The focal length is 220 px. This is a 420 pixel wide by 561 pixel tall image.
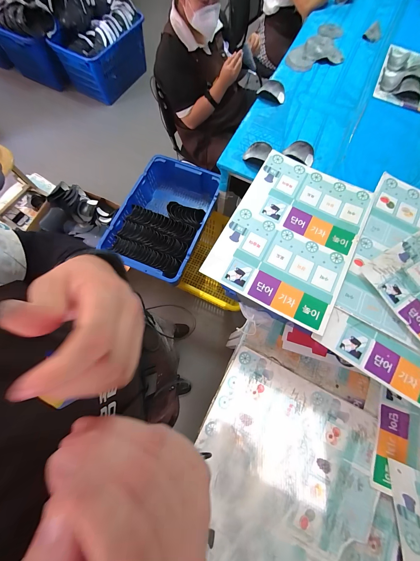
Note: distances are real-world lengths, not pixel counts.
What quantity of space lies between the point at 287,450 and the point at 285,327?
0.369 m

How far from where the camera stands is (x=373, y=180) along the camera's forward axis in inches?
40.55

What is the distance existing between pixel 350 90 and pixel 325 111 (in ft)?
0.649

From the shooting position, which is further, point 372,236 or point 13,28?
point 13,28

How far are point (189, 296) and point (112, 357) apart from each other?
1450mm

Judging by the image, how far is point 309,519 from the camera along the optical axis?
24.55 inches

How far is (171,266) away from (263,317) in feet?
1.672

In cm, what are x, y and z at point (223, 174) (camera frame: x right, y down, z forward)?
(6.4, -51.5, 107.9)

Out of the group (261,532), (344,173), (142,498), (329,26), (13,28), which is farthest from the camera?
(13,28)

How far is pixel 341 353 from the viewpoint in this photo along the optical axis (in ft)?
1.992

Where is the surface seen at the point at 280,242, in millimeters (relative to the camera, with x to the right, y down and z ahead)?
(223, -118, 702)

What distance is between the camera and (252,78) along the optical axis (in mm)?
1777

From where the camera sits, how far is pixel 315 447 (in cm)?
67.8

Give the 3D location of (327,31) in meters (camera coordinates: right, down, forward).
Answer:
(0.702, -1.486, 1.328)

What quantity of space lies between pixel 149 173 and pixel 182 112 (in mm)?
350

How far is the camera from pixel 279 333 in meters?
0.783

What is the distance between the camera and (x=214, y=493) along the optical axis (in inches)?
24.69

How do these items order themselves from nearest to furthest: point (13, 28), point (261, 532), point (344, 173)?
point (261, 532)
point (344, 173)
point (13, 28)

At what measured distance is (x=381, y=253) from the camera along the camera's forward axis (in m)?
0.695

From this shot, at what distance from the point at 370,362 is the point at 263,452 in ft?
1.340

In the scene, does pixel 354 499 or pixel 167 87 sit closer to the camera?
pixel 354 499

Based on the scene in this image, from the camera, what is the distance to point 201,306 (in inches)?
61.57

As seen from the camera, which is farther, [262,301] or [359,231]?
[359,231]
